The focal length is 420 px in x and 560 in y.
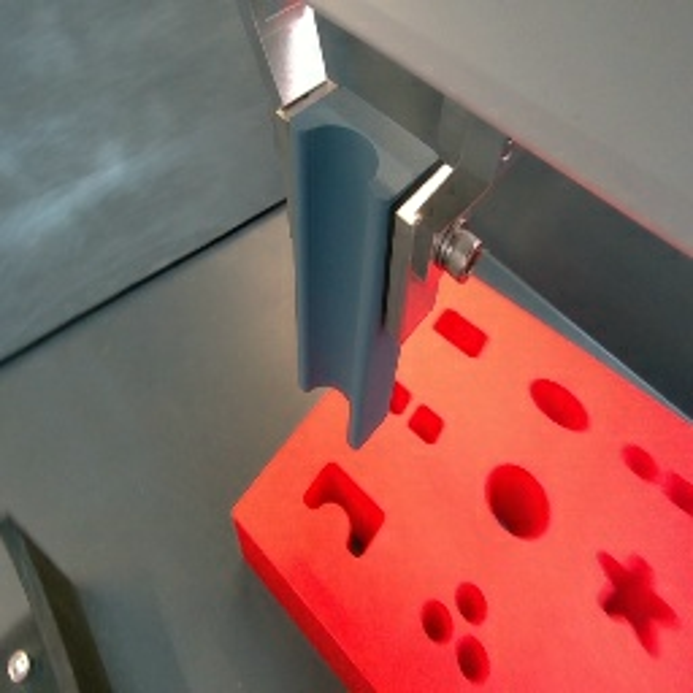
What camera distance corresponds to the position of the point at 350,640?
0.670ft

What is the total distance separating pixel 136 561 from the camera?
0.267 meters

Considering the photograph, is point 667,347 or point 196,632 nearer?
point 196,632

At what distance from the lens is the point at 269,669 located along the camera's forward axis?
24.0 cm

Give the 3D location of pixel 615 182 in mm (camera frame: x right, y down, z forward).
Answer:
(41, -18, 62)

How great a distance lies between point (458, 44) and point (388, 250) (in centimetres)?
4.9

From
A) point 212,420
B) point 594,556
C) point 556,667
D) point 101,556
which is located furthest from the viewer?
point 212,420

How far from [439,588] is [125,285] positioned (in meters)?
0.324

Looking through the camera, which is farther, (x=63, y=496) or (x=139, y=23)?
(x=139, y=23)

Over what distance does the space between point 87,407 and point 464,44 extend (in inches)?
13.33

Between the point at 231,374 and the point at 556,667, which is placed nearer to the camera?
the point at 556,667

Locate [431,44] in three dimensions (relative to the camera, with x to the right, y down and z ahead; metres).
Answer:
(0.017, -0.040, 0.075)

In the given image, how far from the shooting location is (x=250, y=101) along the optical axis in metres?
0.447

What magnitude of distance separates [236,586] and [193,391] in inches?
4.86

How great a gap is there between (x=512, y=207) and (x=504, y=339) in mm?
150

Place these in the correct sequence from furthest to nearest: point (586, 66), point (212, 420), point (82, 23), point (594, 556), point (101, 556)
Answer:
point (82, 23), point (212, 420), point (101, 556), point (594, 556), point (586, 66)

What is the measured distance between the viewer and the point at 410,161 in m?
0.114

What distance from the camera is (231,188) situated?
1.420 ft

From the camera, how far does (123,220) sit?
0.382 metres

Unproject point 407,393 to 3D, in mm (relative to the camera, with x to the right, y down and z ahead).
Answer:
(46, 24, 283)

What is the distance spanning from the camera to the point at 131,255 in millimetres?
384

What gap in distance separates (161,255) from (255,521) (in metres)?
0.245

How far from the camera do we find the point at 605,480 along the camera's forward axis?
25.4 cm
